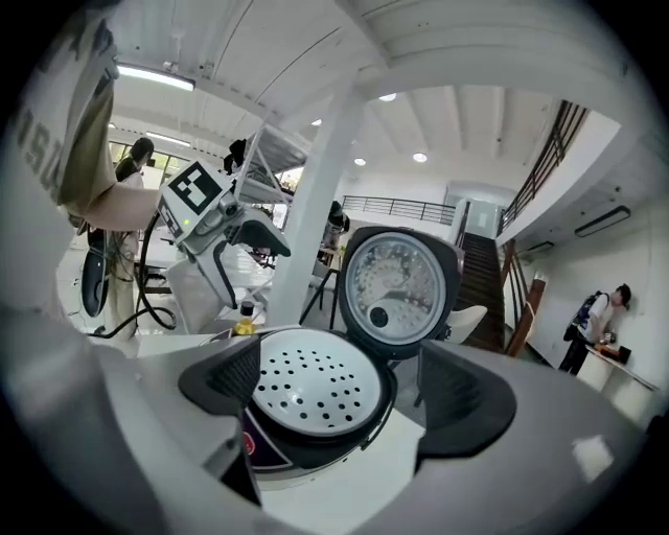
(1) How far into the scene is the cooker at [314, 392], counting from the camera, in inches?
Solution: 8.9 in
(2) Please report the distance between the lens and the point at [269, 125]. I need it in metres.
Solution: 0.870 m
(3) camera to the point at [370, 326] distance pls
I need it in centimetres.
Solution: 34.2 cm
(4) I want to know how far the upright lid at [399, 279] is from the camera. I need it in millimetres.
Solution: 305 mm
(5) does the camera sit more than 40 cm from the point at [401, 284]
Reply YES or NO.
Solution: NO
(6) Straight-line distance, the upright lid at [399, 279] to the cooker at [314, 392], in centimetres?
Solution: 26.4 cm
